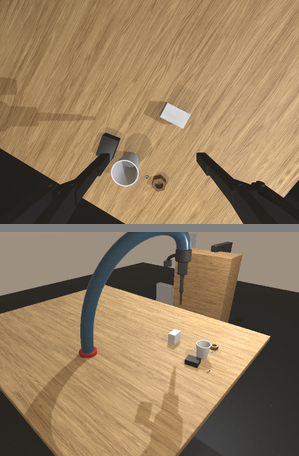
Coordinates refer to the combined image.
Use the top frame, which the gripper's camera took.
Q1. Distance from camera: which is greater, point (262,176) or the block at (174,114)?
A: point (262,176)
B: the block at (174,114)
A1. A

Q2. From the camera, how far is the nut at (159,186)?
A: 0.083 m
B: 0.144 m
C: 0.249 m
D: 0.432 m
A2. D

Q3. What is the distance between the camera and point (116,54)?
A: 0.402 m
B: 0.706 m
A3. A

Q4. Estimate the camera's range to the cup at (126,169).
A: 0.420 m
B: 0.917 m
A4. A

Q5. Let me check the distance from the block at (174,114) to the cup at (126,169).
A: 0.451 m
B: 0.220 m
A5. B

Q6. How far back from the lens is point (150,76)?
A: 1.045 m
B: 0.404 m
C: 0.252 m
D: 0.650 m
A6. B

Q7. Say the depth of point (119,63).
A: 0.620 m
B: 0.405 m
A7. B

